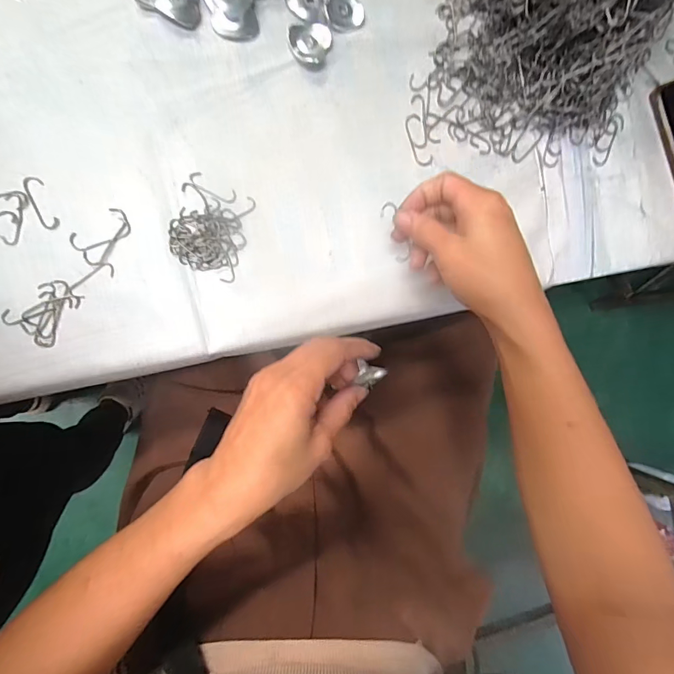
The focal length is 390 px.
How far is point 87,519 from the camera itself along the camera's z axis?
0.519 m

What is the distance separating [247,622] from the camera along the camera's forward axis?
29.6cm

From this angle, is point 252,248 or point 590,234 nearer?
point 252,248

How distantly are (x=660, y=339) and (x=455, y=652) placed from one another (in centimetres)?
136.5

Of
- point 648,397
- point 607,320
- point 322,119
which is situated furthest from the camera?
point 648,397

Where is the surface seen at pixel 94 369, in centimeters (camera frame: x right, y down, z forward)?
(-19.3, 2.6, 31.2)

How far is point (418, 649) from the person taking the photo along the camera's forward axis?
1.018 ft

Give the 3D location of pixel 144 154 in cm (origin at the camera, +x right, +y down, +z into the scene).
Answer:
(-15.3, -14.5, 31.3)

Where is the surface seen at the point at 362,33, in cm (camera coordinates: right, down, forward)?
(2.2, -26.0, 33.6)

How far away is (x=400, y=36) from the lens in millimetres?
342

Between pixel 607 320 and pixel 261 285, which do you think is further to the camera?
pixel 607 320

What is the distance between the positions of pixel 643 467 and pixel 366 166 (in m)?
1.361

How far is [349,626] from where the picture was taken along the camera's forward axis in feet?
0.985

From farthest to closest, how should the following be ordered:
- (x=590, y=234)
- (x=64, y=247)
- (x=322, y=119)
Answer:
(x=590, y=234) → (x=322, y=119) → (x=64, y=247)

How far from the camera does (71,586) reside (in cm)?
22.8

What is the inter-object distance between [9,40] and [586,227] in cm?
50.4

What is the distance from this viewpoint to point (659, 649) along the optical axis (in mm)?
219

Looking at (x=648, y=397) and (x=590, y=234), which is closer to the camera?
(x=590, y=234)

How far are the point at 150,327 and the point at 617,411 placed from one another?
1.636 metres

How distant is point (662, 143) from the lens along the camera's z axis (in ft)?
1.263

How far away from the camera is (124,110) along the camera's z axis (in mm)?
310

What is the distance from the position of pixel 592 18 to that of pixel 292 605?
1.688ft

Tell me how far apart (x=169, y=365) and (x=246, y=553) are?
16.8 cm
